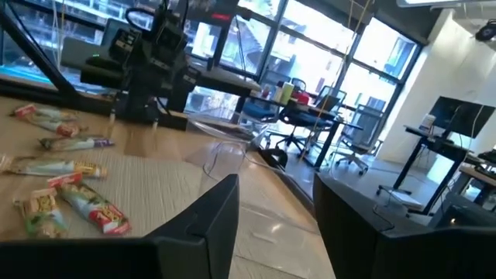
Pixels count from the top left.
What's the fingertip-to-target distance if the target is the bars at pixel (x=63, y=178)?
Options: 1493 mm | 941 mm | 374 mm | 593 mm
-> 374 mm
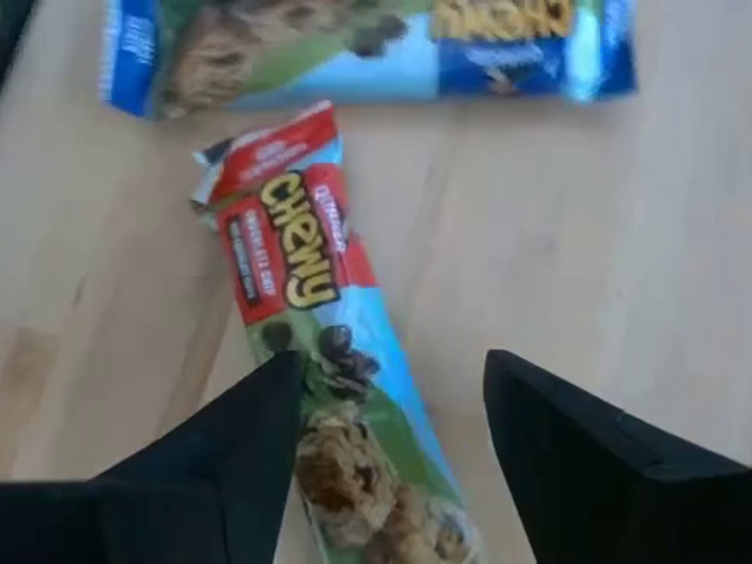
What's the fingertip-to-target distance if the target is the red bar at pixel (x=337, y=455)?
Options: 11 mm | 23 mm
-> 23 mm
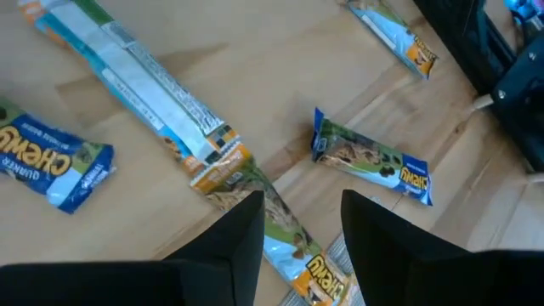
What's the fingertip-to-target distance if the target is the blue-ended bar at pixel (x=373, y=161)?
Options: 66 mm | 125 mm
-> 125 mm
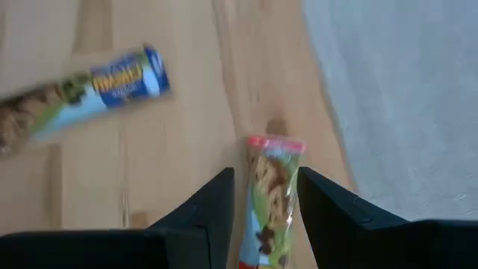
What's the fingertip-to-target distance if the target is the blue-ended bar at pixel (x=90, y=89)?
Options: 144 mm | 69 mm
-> 144 mm
